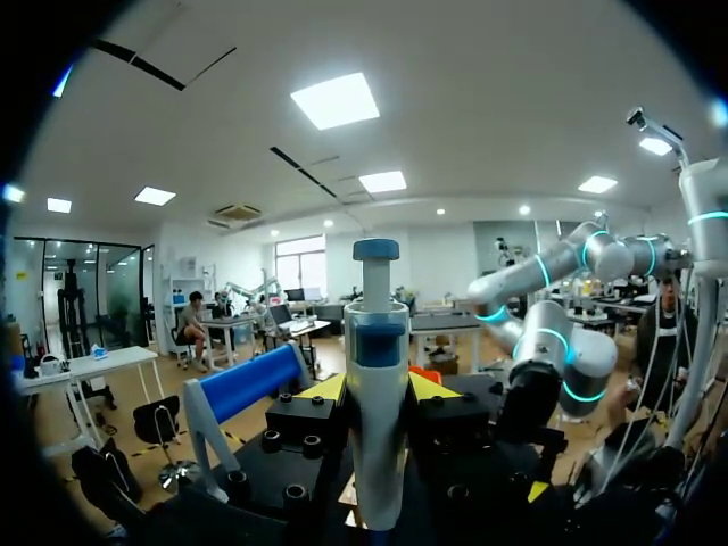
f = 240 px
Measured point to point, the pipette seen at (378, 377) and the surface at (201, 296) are 3.9 m apart.
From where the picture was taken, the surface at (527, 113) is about 1.5 m away.
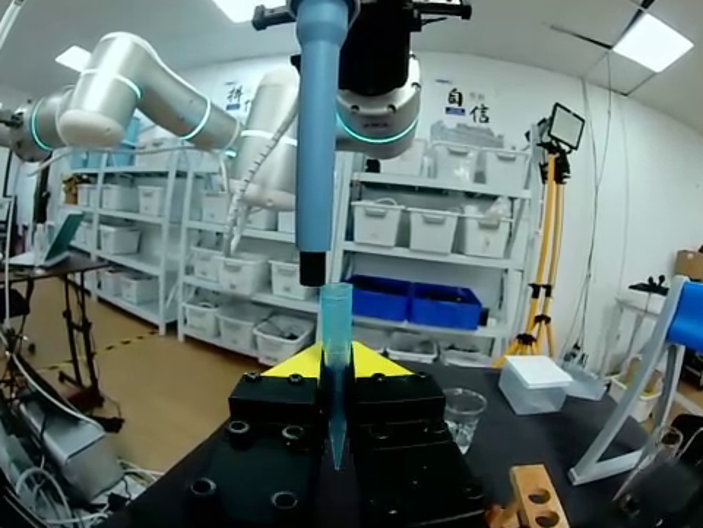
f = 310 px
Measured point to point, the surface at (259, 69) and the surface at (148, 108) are 2.6 m apart.
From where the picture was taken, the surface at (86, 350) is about 1.0 m away.
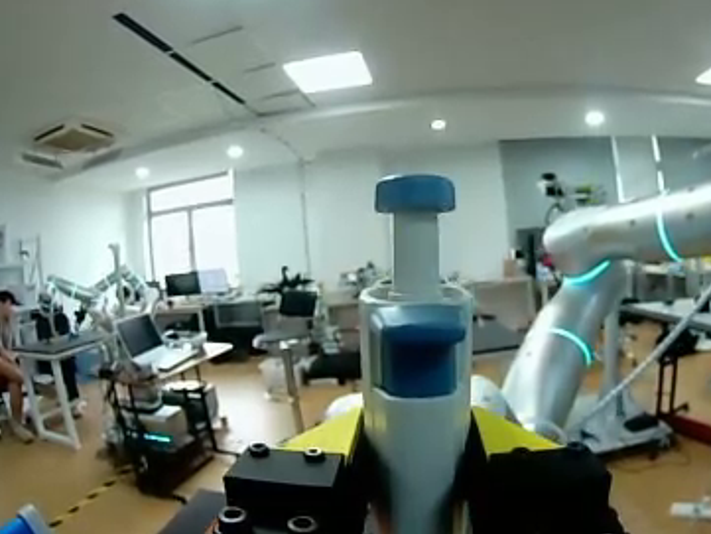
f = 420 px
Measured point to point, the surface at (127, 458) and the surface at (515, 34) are 4.0 m apart.
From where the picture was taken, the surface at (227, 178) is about 5.6 m away.
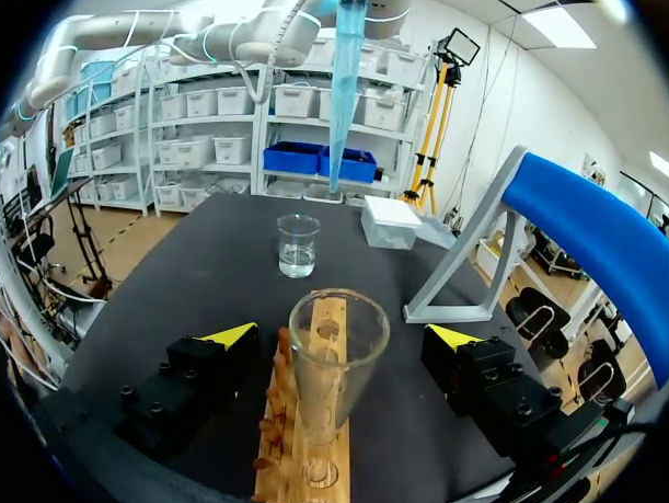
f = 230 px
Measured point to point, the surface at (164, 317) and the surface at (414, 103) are 2.1 m apart.
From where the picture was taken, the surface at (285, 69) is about 1.3 m away.
